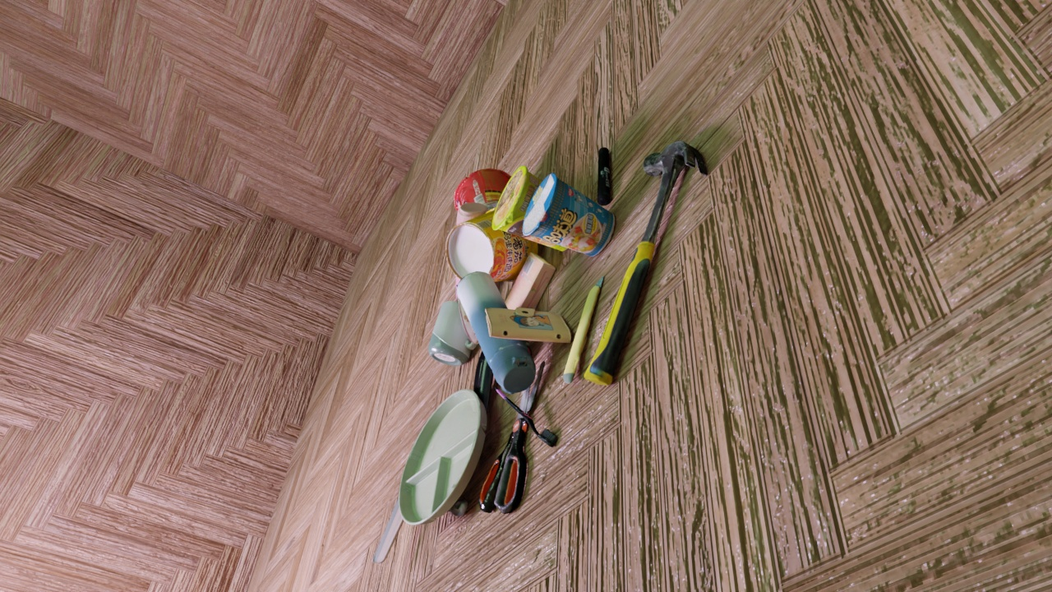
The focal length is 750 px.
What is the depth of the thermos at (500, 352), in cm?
113.6
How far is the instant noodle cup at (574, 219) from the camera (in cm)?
109.3
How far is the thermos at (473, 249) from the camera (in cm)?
145.1
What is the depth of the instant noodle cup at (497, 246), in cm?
131.3
